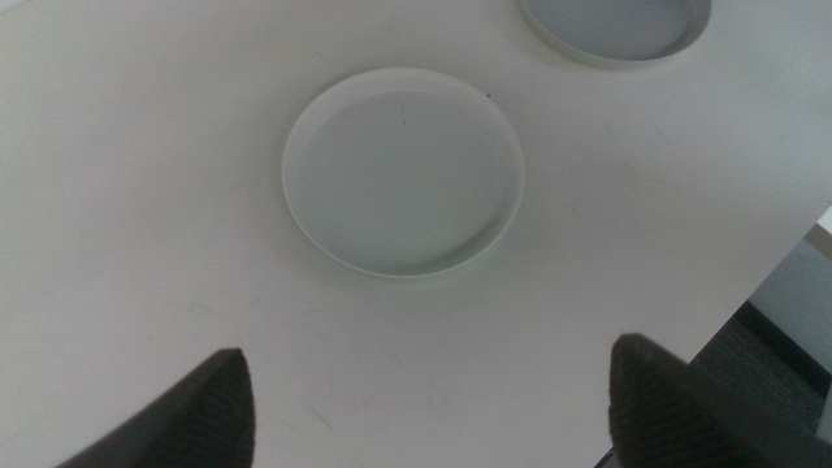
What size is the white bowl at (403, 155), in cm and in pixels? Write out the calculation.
Actual size ≈ 18.8 cm
Opposite edges: (282, 172), (523, 172)
Size in the image = 523 - 282 = 241 px
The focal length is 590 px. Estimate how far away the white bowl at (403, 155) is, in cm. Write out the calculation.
Distance = focal length × actual size / size in the image = 590 × 18.8 / 241 = 46.0 cm
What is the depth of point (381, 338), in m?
0.415
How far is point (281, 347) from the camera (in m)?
0.409
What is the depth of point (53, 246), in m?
0.436
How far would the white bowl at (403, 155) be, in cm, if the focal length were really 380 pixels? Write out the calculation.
Distance = focal length × actual size / size in the image = 380 × 18.8 / 241 = 29.6 cm
